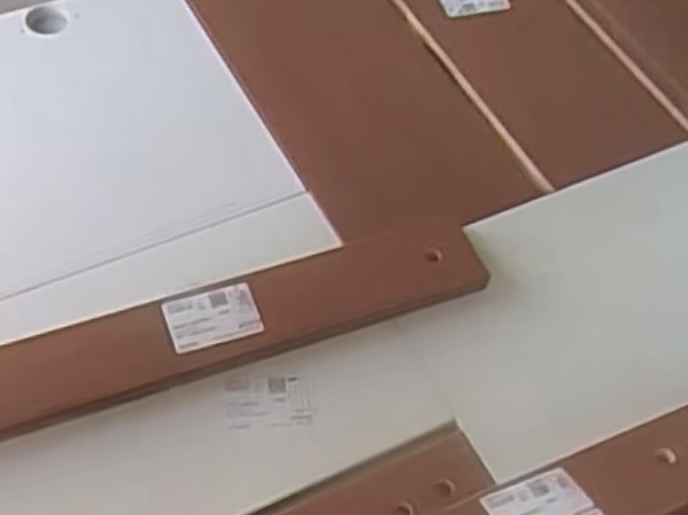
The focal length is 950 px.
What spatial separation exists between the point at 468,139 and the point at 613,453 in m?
0.292

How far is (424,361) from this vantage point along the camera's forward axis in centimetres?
65.0

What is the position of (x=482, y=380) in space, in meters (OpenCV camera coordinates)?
(0.094, 0.084, 0.649)

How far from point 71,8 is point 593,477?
576 mm

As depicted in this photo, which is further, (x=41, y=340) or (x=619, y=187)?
(x=619, y=187)

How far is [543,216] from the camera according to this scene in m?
0.740

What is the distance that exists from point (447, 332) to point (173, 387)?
0.195 m

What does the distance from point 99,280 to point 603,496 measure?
355mm

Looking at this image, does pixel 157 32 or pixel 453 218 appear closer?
pixel 453 218

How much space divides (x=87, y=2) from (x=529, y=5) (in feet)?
1.304

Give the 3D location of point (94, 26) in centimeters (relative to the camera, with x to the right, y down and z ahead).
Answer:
(-21.5, -19.9, 80.8)

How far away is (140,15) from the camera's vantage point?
2.655ft

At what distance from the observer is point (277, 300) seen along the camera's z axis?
2.123 ft

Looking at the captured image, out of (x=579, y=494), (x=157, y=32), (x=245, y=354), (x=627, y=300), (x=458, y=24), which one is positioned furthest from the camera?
(x=458, y=24)

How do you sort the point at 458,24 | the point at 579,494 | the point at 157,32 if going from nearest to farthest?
the point at 579,494
the point at 157,32
the point at 458,24

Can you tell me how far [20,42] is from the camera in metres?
0.790

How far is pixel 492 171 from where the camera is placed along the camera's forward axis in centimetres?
75.6

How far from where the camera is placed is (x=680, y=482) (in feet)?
1.891

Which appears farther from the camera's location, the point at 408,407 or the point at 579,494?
the point at 408,407

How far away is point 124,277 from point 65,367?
0.081 metres

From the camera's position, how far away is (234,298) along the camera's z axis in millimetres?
638

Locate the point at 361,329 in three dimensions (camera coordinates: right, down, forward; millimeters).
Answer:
(12, 50, 654)

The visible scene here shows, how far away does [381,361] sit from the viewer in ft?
2.116
